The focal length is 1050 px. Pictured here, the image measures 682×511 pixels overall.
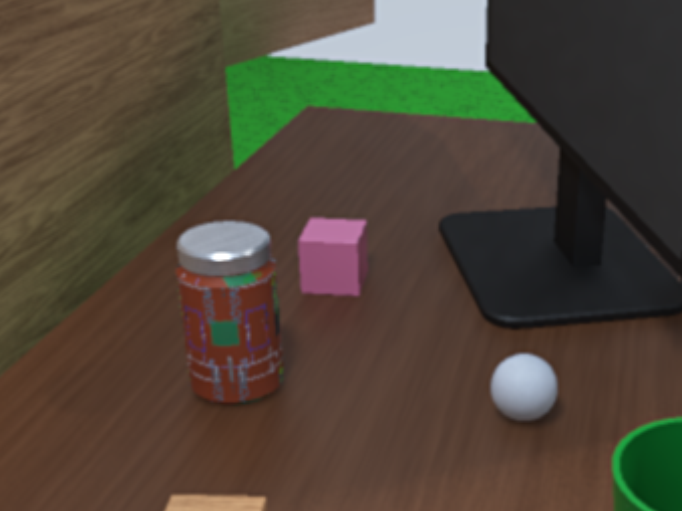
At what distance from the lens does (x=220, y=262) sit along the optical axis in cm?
65.6

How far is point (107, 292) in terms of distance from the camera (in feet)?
2.834

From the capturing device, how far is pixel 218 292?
661 mm

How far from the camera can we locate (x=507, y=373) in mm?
651

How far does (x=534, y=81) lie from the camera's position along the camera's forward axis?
90.1 centimetres

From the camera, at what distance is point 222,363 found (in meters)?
0.682

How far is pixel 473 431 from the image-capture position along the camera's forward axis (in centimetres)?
65.9

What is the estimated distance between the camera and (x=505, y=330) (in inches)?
30.75
